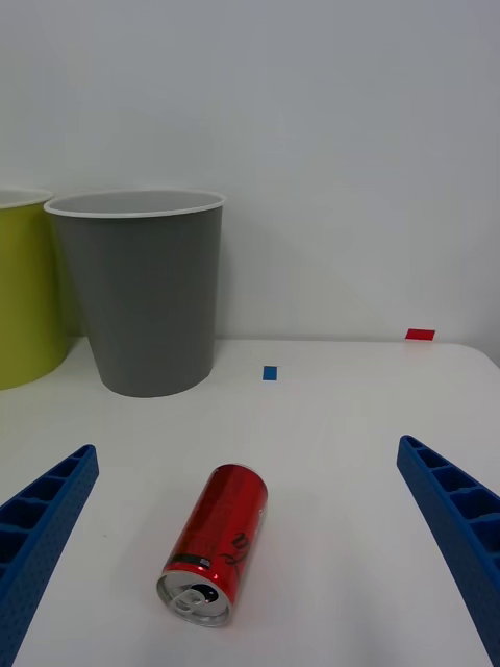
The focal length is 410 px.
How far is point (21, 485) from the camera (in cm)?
38.2
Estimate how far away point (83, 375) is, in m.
0.556
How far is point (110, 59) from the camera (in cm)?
50.3
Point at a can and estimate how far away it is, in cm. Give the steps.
Position in the image: (218, 541)
Opposite edges: (182, 532), (249, 556)
Size in pixels = √((249 − 182)² + (556 − 532)²) = 71 px
Real size ≈ 5.0 cm
Depth = focal length × real size / size in pixels = 410 × 5.0 / 71 = 28.9 cm
